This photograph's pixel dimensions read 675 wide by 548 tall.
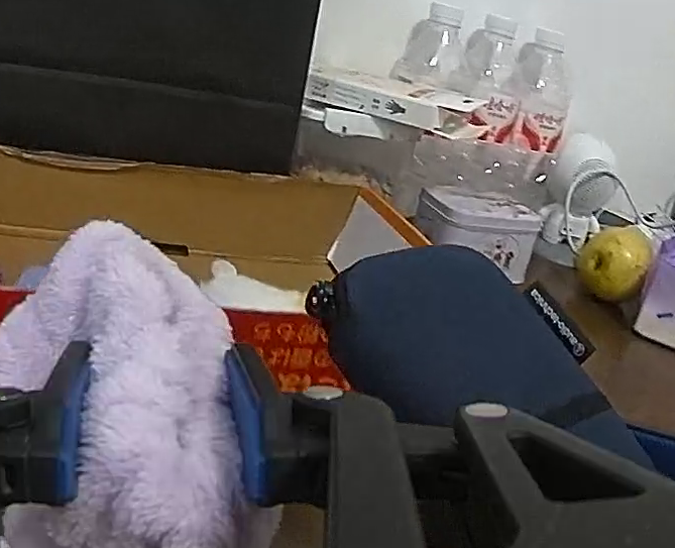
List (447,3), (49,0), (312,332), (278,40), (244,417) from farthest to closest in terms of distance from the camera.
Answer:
(447,3) > (278,40) > (49,0) > (312,332) > (244,417)

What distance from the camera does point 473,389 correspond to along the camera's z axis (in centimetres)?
18.0

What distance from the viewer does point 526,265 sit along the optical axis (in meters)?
0.69

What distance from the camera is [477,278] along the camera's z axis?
211 mm

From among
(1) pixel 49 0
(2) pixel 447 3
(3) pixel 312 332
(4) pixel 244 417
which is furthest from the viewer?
(2) pixel 447 3

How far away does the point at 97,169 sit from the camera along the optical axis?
0.52 metres

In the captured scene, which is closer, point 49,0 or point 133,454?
point 133,454

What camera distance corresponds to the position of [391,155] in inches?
24.70

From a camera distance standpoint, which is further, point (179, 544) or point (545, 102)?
point (545, 102)

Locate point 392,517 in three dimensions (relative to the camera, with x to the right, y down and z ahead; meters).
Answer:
(0.007, 0.026, 0.077)

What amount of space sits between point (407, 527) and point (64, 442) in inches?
1.96

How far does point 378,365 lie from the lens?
188 mm

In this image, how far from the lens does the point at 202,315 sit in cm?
15.1

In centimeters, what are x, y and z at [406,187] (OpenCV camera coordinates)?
(6.5, -7.9, 69.7)

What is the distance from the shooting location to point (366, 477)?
0.09 metres

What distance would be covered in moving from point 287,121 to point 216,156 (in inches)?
2.42

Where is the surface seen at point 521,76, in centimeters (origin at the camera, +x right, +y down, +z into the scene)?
(19.3, -19.3, 73.5)

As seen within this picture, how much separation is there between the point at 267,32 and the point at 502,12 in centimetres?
29.8

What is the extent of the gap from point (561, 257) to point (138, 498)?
71.5 centimetres

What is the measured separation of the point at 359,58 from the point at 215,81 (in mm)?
197

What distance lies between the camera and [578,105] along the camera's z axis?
0.79 m

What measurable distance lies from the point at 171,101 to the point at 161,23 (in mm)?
59

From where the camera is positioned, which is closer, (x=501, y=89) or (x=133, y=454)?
(x=133, y=454)
